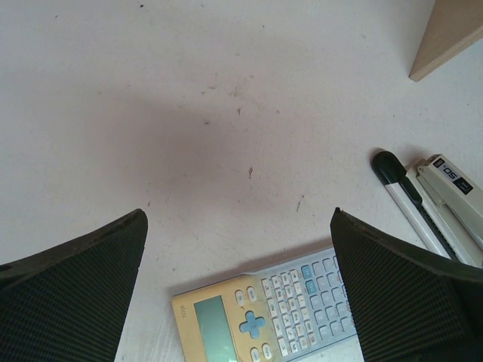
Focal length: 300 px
<question>How far do I shift left or right to line up with the calculator in centimeters? Tell me briefly.</question>
<answer>3.6 cm to the right, roughly.</answer>
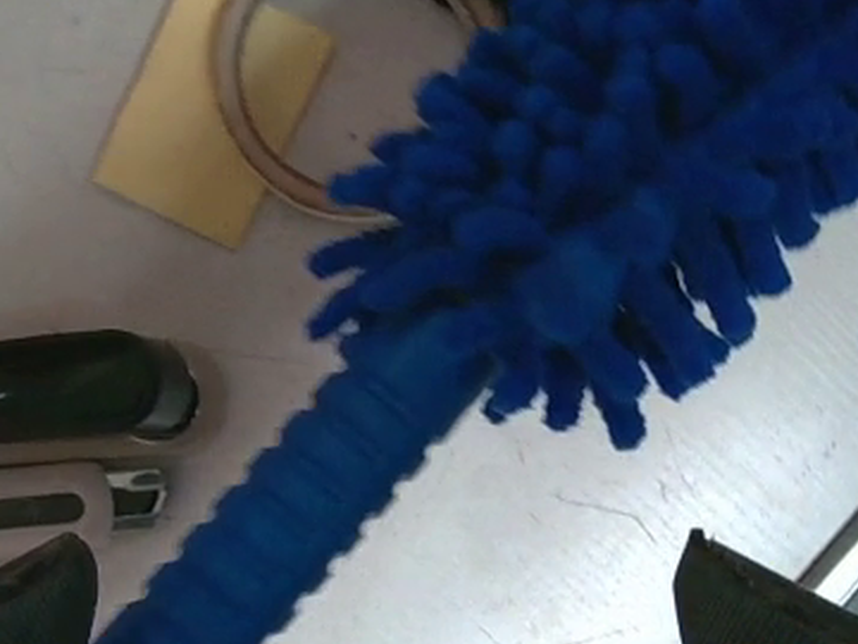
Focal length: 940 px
<question>How far do I shift left or right to line up with the yellow sticky note in centimeters? Tell me briefly.</question>
<answer>6.8 cm to the left, roughly.</answer>
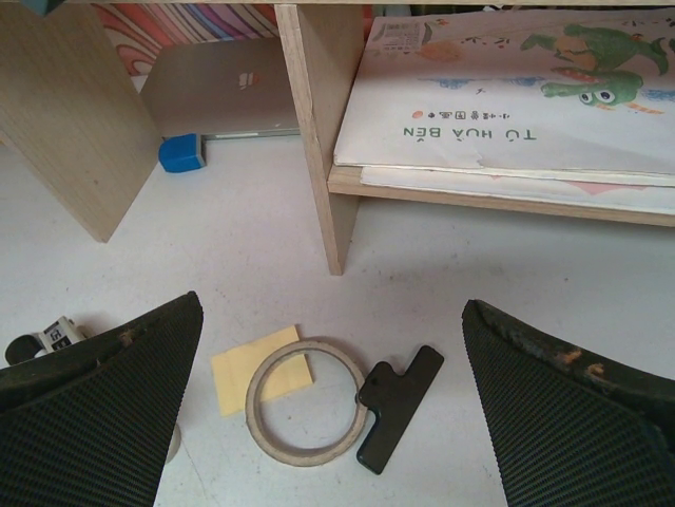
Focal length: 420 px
<question>How far do I shift left or right to line up with the black clip near <392, 396> in centimeters? Tell me briefly.</question>
<answer>4.3 cm to the right, roughly.</answer>
